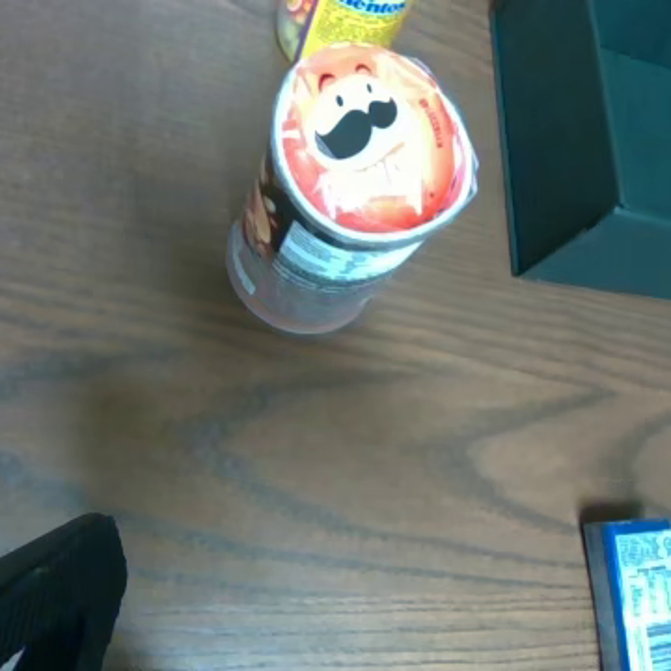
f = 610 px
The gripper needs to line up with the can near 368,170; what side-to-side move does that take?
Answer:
Left: 0.8 cm.
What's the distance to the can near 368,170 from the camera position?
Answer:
19.9 cm.
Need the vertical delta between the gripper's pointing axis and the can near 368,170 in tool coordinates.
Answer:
Up: 3.3 cm.
